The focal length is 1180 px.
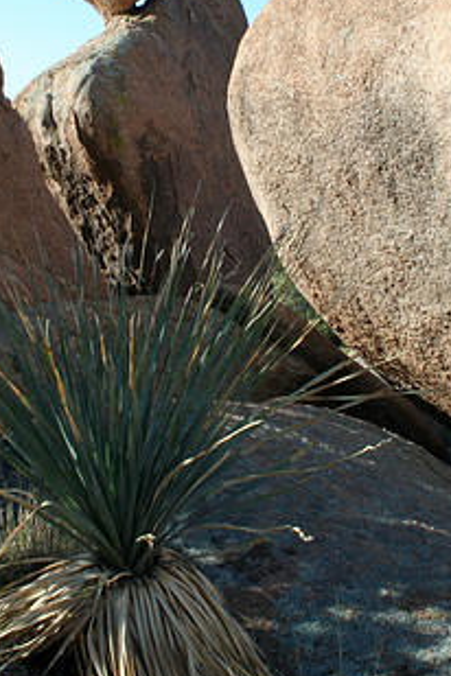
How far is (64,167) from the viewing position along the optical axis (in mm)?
9065

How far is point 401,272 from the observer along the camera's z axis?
18.2ft

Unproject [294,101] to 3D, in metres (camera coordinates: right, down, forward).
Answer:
(0.34, -1.15, 5.67)

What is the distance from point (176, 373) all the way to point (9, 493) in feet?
2.17

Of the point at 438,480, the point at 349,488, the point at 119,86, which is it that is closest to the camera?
the point at 349,488

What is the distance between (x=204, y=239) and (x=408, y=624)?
5461 mm

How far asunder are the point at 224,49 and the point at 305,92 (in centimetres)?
464

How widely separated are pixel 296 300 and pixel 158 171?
5.22ft

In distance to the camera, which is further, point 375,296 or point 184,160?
point 184,160

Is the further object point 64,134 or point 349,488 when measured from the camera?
point 64,134

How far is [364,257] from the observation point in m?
5.69

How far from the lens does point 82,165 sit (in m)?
8.88

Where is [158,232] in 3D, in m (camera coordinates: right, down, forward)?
(-0.50, -0.79, 8.82)

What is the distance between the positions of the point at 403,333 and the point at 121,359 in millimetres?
2248

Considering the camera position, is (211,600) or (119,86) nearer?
(211,600)

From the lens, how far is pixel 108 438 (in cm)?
375

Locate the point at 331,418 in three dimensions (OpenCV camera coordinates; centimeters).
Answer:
(55, 41, 613)

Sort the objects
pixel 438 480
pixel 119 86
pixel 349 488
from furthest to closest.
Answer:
pixel 119 86, pixel 438 480, pixel 349 488

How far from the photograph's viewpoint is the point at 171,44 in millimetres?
9572

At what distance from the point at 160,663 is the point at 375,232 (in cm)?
269

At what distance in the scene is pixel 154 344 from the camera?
156 inches

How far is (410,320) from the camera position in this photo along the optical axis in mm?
5667

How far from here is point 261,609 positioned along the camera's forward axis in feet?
13.4
